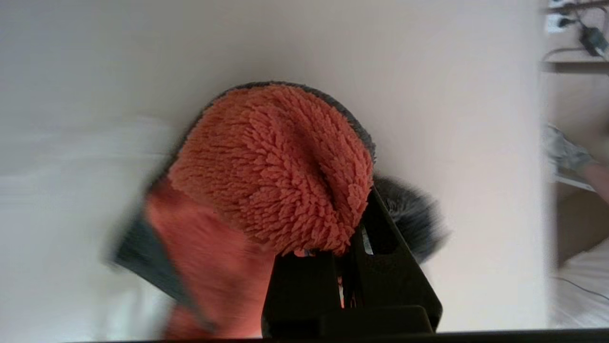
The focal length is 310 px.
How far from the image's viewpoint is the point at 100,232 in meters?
0.14

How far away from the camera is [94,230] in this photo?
0.14 m

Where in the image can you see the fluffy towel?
(270,172)

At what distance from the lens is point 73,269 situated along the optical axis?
0.15m

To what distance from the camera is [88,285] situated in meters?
0.15
